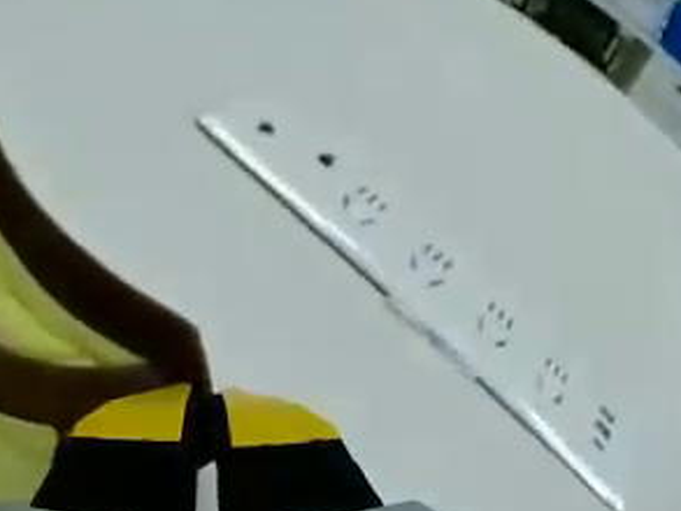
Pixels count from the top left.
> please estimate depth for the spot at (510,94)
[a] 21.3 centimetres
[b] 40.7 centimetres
[b] 40.7 centimetres
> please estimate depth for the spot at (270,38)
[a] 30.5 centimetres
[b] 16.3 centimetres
[a] 30.5 centimetres
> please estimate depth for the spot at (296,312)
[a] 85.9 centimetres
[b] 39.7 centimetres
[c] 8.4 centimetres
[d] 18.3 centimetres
[d] 18.3 centimetres
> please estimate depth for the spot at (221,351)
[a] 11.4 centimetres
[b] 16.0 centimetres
[b] 16.0 centimetres
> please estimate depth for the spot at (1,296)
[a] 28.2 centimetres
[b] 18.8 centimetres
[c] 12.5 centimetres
[c] 12.5 centimetres
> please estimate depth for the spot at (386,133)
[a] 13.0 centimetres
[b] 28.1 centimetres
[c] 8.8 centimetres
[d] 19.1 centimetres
[b] 28.1 centimetres
